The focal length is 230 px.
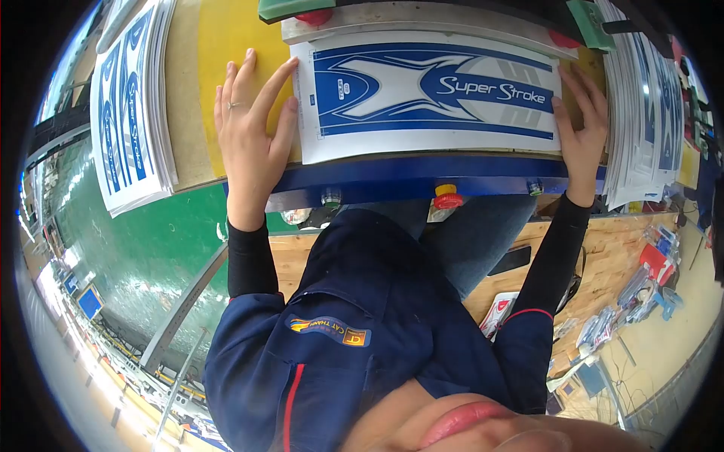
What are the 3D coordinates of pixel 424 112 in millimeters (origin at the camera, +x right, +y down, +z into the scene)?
(47, -115, 204)

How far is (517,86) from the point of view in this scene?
18.0 cm

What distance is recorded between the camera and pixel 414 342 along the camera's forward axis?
0.716 feet

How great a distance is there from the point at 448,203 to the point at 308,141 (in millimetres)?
189

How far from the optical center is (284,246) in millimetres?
606

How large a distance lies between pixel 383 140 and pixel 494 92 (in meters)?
0.132

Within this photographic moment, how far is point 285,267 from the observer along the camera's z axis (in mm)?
635

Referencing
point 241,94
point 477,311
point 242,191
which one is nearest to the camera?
point 241,94

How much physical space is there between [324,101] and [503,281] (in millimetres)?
729

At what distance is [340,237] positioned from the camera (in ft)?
1.485

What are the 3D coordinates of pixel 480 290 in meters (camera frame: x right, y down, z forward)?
(0.340, 0.201, 0.684)

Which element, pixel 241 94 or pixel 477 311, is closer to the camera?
pixel 241 94

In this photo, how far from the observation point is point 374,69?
18.4 centimetres

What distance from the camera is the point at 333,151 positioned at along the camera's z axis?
0.221m

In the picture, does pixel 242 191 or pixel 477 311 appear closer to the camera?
pixel 242 191

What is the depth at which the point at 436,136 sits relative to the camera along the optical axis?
0.707ft

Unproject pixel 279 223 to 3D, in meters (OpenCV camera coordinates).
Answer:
(-0.692, -0.044, 1.559)

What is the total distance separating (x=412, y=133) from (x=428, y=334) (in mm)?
215

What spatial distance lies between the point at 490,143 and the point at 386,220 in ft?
0.932

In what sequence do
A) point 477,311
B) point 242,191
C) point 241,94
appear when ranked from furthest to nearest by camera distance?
point 477,311 > point 242,191 > point 241,94

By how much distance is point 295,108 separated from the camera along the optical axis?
0.636 feet

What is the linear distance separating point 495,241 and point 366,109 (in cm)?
40.2
